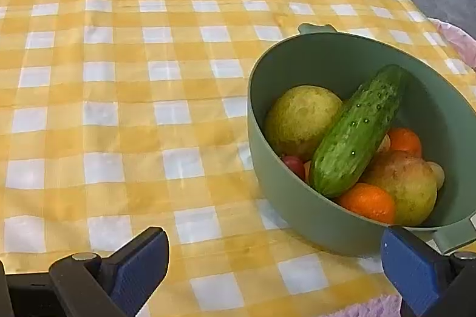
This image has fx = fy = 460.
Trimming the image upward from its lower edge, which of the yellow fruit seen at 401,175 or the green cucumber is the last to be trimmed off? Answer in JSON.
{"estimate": "the green cucumber"}
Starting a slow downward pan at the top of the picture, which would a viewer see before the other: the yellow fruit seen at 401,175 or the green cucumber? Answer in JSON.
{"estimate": "the green cucumber"}
